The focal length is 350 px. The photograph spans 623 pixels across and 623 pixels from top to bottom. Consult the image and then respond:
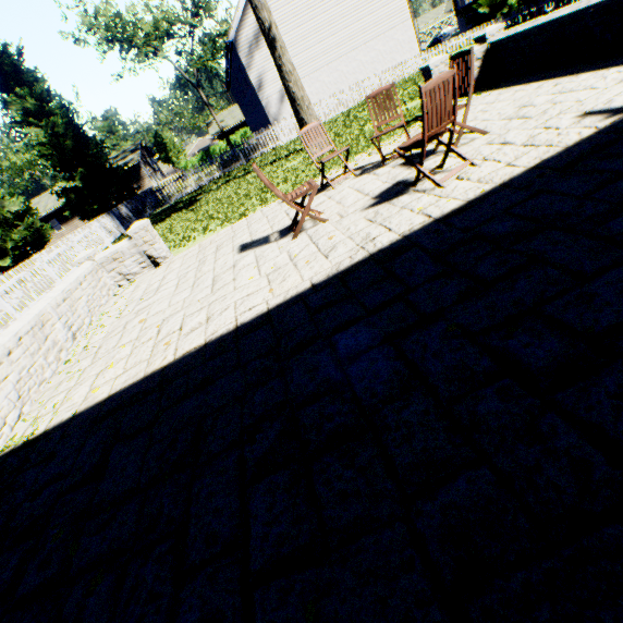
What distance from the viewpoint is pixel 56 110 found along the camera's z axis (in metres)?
20.6

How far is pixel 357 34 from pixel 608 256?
24.1 m

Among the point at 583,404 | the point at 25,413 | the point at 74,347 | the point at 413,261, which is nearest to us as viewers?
the point at 583,404

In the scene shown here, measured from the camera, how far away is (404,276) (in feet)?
9.82

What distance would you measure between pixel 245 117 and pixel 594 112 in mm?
38288

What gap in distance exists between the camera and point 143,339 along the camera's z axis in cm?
458

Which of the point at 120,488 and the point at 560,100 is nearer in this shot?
the point at 120,488

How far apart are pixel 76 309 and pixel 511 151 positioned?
23.5 ft

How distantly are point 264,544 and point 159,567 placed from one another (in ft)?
2.02

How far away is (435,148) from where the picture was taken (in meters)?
5.47

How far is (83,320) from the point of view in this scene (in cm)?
621

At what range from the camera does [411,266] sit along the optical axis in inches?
121

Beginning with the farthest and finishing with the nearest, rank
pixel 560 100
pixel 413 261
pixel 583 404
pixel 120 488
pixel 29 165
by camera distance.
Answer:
1. pixel 29 165
2. pixel 560 100
3. pixel 413 261
4. pixel 120 488
5. pixel 583 404

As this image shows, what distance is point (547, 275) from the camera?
7.42ft

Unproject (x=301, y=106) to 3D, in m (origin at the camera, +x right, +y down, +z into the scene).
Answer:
(-0.38, -7.52, 12.48)

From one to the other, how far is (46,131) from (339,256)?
2537cm

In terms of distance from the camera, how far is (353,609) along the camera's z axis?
133 centimetres

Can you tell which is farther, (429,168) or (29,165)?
(29,165)

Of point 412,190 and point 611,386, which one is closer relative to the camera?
point 611,386

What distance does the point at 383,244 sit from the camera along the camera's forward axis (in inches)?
144

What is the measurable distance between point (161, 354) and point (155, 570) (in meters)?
2.44

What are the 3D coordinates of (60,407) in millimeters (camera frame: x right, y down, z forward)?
(-2894, 1103, 3991)

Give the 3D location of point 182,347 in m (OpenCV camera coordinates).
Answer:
(-1.42, 0.39, 3.82)
